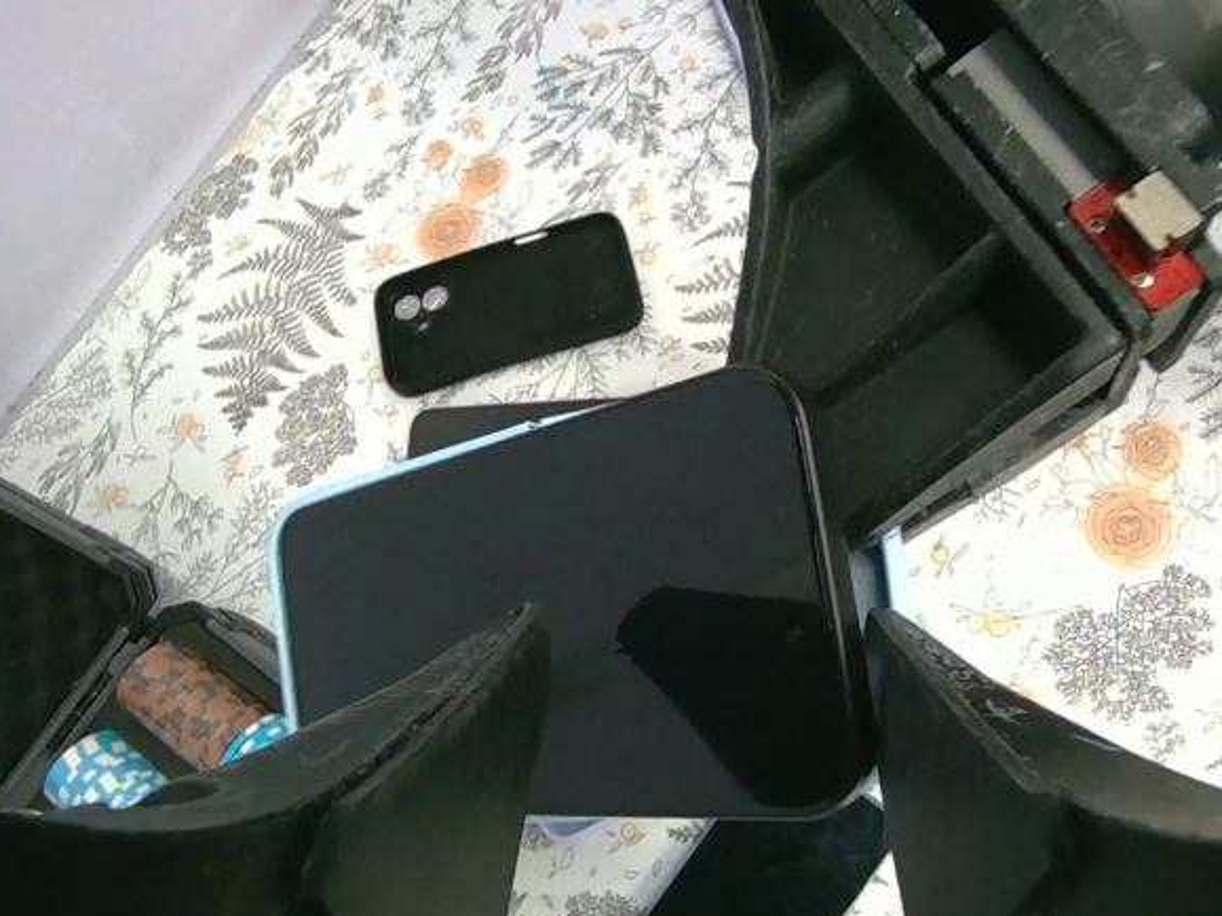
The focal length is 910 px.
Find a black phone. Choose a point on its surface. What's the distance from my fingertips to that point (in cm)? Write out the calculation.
Where the fingertips would meet: pixel (693, 631), depth ≈ 14.9 cm
Black phone: pixel (526, 296), depth ≈ 51.4 cm
Ahead = object depth - fingertip depth = 51.4 - 14.9 = 36.5 cm
Right of the fingertips ≈ -10.0 cm
Down from the fingertips ≈ -14.3 cm
Distance = √(ahead² + right² + down²) = √(36.5² + (-10.0)² + (-14.3)²) = 40.5 cm
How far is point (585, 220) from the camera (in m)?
0.52
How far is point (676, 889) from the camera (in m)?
0.41
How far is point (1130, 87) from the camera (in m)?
0.12
